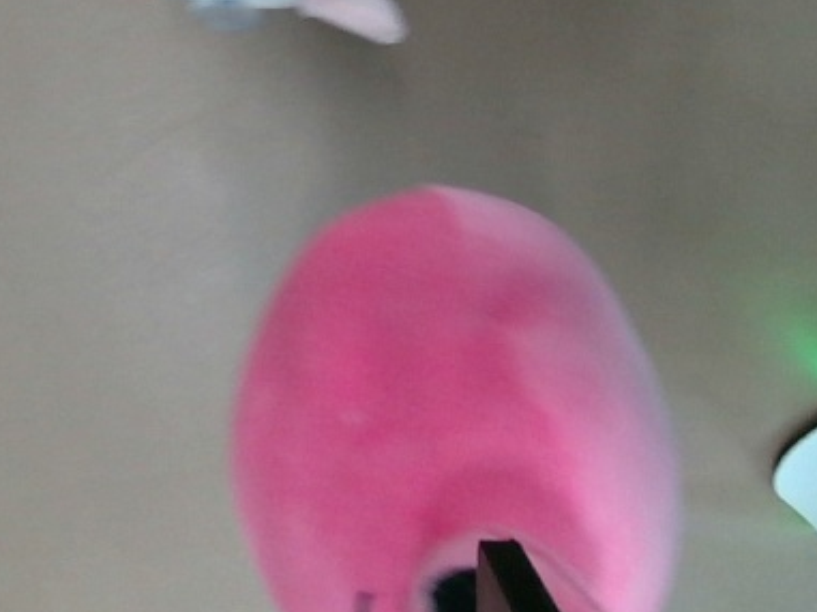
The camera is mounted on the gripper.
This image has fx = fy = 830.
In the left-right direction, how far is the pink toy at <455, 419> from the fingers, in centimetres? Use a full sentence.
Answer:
The arm's lateral step to align the jaws with the pink toy at <455, 419> is 5.3 centimetres right.
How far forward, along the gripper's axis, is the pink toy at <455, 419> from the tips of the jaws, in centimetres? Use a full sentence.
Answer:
Only counting the approach direction, the pink toy at <455, 419> is forward of the fingertip plane by 4.7 centimetres.
